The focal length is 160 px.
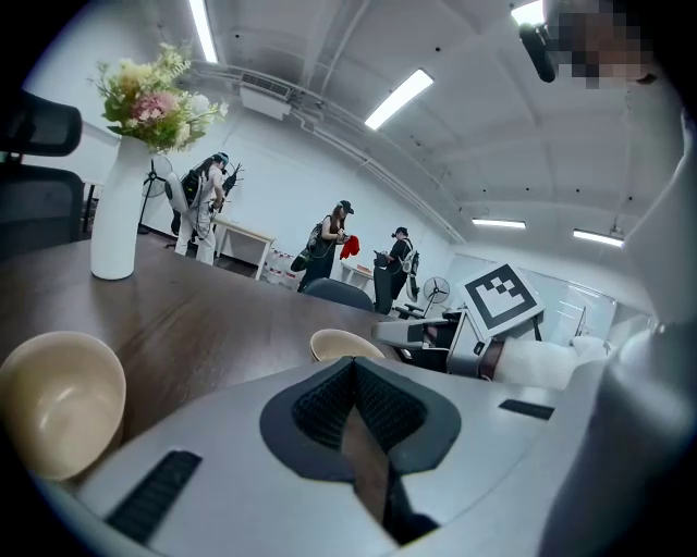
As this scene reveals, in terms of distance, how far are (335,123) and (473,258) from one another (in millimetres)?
4643

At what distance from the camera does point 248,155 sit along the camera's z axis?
2228mm

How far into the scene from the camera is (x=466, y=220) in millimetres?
3983

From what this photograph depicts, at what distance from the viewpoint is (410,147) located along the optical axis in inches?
110.89

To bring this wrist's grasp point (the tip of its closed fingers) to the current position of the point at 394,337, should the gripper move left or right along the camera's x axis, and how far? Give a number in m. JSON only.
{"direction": "right", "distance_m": 0.049}

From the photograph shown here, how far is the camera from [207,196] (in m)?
1.283

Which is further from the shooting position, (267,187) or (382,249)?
(382,249)

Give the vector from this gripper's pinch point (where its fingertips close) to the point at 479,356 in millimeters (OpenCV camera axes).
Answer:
(101, 13, -2)

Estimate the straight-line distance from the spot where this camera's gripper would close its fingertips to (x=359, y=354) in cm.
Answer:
16.9

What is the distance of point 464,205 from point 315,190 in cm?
380.2

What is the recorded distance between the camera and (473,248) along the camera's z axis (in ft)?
13.228

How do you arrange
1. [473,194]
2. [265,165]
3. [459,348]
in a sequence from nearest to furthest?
[459,348] < [265,165] < [473,194]

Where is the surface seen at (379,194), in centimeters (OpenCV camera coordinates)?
(66.2, -180.1, 333.0)

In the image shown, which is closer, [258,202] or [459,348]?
[459,348]

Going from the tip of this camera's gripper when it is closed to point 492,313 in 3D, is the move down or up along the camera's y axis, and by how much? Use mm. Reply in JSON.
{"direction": "up", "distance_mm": 21}

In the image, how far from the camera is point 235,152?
212.4cm

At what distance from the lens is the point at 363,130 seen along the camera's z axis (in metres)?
2.397

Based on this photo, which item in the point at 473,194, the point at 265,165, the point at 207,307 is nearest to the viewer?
the point at 207,307

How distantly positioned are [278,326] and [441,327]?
0.273 metres

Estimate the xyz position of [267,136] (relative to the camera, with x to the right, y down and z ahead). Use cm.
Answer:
(-146.4, -252.7, 224.3)

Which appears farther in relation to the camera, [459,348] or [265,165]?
[265,165]

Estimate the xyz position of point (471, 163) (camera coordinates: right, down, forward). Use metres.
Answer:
(2.409, -2.243, 2.430)

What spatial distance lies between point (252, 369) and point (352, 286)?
736 millimetres

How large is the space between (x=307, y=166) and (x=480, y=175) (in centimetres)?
351.3

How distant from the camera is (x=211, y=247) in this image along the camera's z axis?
1566 millimetres

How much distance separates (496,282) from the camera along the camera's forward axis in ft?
0.414

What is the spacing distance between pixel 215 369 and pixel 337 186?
3389 millimetres
